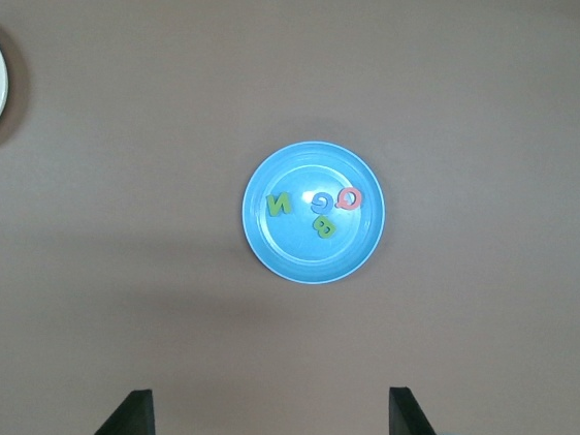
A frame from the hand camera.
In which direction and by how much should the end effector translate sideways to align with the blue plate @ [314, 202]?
right by 3.8 centimetres

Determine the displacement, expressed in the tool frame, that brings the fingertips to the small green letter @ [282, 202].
left by 0.7 centimetres; up by 8.0 centimetres; forward by 42.0 centimetres

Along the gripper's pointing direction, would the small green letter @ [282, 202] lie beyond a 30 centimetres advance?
yes

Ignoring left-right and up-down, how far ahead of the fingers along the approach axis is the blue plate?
about 41.9 centimetres

